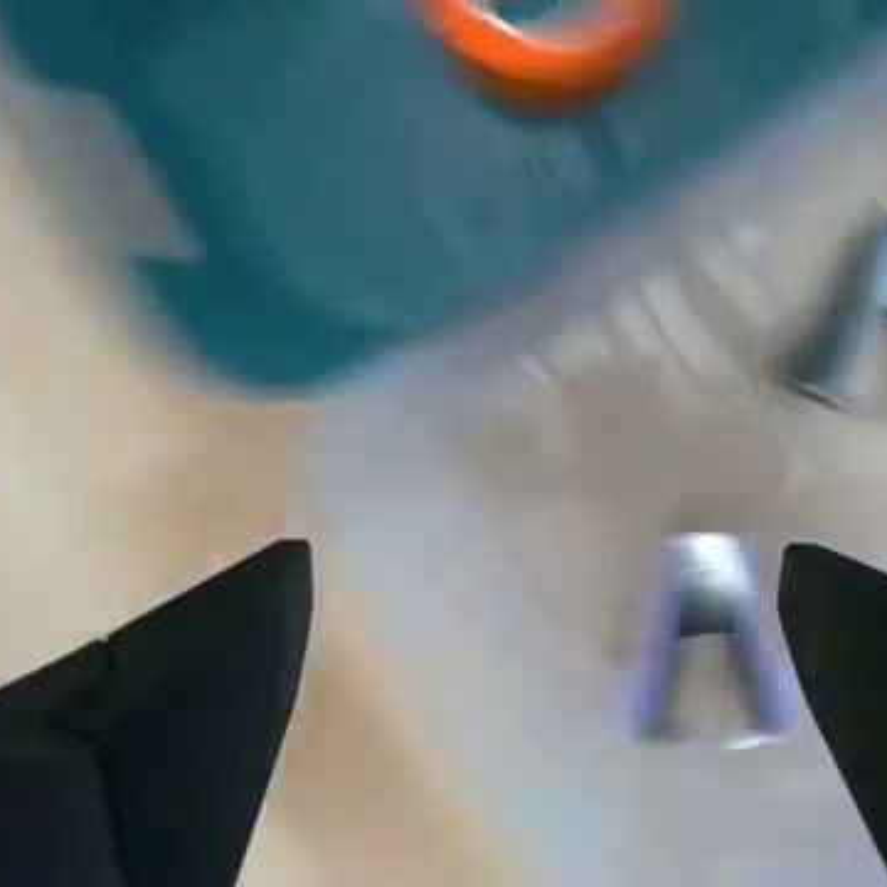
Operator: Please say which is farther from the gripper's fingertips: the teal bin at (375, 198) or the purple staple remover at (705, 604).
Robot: teal bin
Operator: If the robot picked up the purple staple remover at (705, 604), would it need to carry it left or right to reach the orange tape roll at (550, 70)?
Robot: left
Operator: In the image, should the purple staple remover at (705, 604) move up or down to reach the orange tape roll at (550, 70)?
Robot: up
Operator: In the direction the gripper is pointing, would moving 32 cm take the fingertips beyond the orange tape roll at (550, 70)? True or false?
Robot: true
